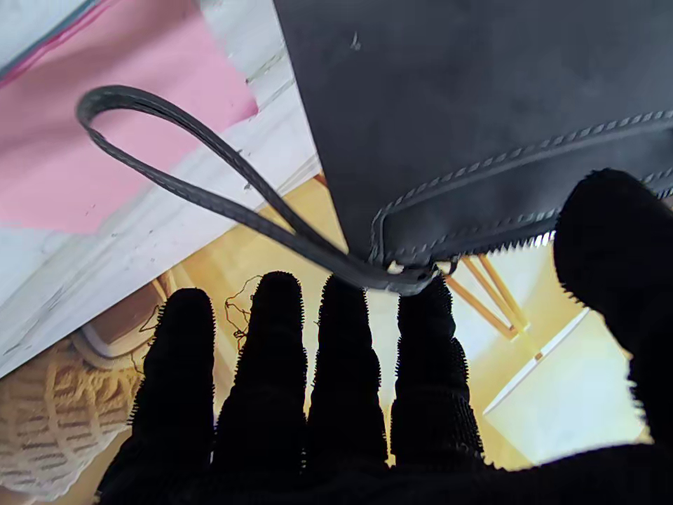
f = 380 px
1. Which object lies further away from the lens, the surface at (x=643, y=240) or the pink sheet at (x=64, y=133)?
the pink sheet at (x=64, y=133)
2. Which object lies further away from the lens, the surface at (x=134, y=78) or the surface at (x=254, y=97)?
the surface at (x=254, y=97)
3. Which object lies further away from the lens, the surface at (x=10, y=136) or the surface at (x=248, y=261)?
the surface at (x=248, y=261)
4. Which object lies further away from the lens, the surface at (x=107, y=301) or the surface at (x=461, y=267)?
the surface at (x=461, y=267)
5. Estimate the distance that separates the surface at (x=134, y=78) and the pink sheet at (x=64, y=133).
2 in
